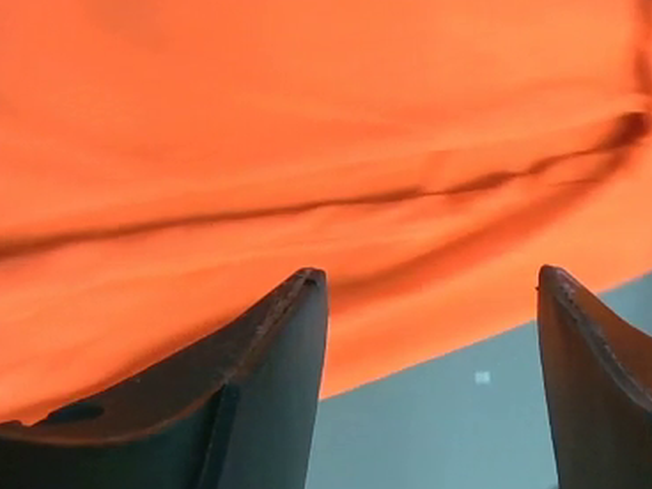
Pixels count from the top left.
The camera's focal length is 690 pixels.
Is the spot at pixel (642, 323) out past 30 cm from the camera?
Yep

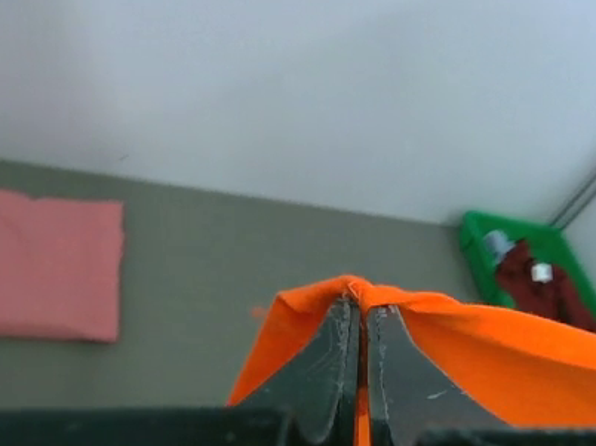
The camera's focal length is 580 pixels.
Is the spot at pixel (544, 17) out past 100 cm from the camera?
Nope

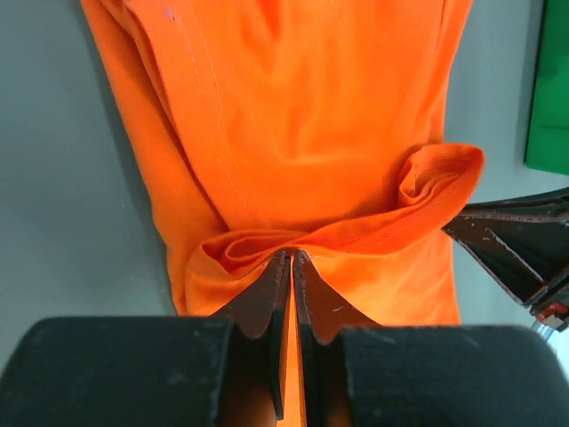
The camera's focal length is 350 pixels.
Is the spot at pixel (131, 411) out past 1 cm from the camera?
Yep

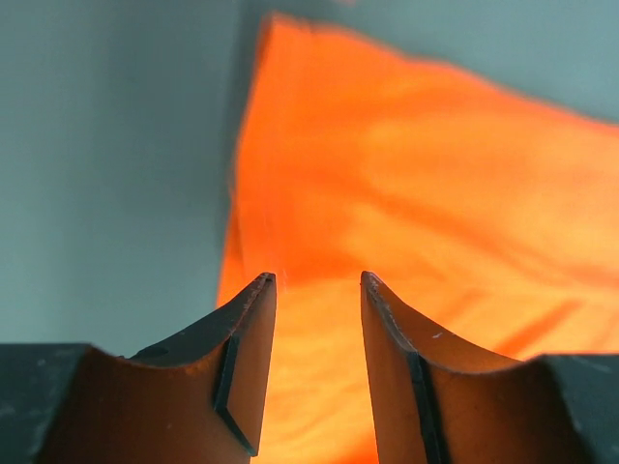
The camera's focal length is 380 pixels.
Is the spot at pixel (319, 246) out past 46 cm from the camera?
Nope

